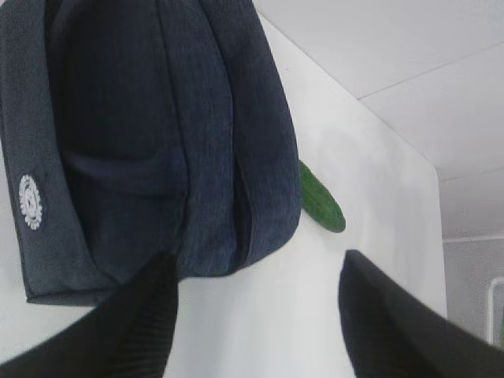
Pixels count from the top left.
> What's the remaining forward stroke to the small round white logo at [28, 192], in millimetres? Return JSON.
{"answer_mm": 122}
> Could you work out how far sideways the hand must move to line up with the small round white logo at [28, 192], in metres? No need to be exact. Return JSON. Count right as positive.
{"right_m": -0.14}
